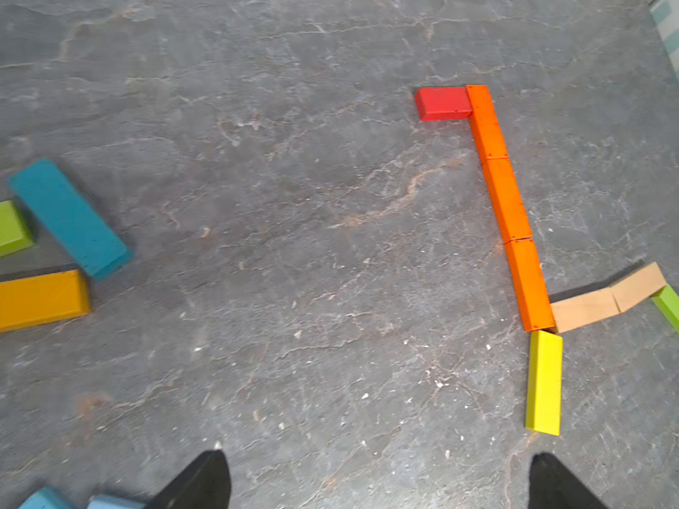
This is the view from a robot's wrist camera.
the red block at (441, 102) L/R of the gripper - right
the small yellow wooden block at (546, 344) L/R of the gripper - right
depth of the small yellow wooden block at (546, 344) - 14 inches
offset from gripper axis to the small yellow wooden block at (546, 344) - right: 7 inches; down: 5 inches
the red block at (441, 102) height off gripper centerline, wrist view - up: 2 inches
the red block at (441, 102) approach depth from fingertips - 15 inches
